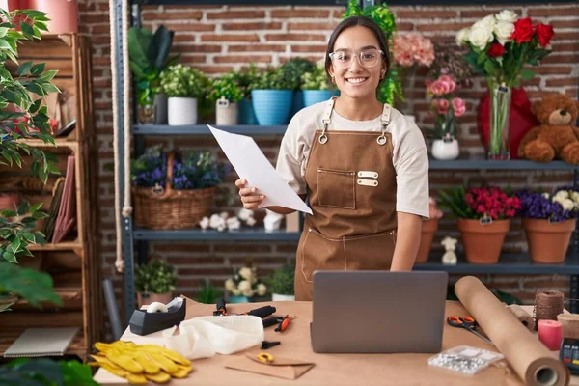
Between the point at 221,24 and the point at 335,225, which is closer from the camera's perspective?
the point at 335,225

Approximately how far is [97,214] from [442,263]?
184 centimetres

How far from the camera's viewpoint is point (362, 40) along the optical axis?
2293 mm

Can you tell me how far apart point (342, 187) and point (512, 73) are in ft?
5.17

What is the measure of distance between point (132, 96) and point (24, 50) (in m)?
0.58

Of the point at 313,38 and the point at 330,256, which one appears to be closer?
the point at 330,256

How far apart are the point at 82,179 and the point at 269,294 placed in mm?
1137

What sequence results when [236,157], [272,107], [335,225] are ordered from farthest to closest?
[272,107], [335,225], [236,157]

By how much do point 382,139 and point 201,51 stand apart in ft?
6.12

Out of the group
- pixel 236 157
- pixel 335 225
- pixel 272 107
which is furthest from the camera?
pixel 272 107

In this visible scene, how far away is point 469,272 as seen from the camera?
383 cm

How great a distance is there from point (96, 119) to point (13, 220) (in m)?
0.82

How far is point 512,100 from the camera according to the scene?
12.4ft

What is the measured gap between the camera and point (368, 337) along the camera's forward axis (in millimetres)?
1692

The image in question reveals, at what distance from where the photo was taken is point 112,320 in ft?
12.6

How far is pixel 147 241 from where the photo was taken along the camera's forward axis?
408 cm

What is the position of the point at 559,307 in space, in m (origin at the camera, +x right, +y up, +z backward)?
(0.70, -0.30, -1.94)

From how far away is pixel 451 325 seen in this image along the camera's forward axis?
6.30 ft

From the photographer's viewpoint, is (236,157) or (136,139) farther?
(136,139)

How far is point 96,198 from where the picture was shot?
399cm

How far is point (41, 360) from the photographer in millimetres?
1274

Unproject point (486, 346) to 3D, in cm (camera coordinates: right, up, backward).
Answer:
(47, -37, -178)

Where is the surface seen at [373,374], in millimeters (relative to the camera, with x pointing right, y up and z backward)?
(180, -388, -1589)
